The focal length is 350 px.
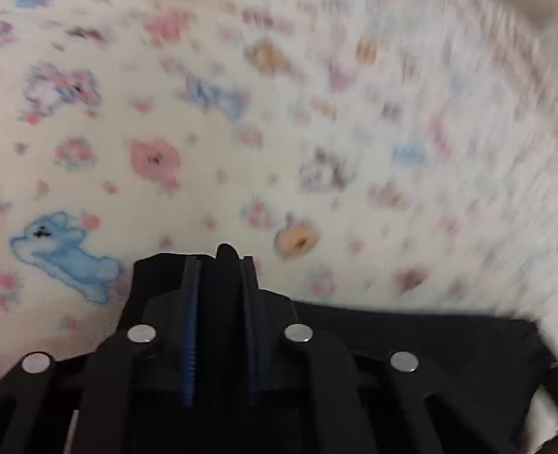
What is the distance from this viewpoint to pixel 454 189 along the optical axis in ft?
0.957

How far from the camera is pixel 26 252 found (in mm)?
119

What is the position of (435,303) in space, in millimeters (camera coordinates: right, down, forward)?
(113, 57, 227)

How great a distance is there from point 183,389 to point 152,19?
0.226 m

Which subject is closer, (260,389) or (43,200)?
(260,389)

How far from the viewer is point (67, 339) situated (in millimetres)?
119

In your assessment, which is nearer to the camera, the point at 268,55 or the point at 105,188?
the point at 105,188

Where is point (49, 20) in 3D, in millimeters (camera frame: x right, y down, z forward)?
(-142, -128, 153)

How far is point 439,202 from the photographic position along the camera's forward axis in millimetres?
270

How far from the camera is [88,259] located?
5.28 inches

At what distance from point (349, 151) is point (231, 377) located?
0.173 metres

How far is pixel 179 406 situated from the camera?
0.217 ft

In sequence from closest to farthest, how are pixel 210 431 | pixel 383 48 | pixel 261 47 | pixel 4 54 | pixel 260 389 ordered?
pixel 260 389, pixel 210 431, pixel 4 54, pixel 261 47, pixel 383 48

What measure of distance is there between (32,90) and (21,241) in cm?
8.4

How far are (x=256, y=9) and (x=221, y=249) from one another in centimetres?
20.9

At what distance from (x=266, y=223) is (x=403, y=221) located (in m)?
0.110

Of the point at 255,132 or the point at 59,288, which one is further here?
the point at 255,132

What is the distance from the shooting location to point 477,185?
0.324 meters

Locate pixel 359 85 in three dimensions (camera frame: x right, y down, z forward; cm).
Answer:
(7.3, -11.9, 27.6)

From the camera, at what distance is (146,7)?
19.4cm

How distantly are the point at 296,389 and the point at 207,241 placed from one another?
0.350 ft

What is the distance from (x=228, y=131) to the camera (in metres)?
0.192

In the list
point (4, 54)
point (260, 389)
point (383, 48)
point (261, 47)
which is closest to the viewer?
point (260, 389)
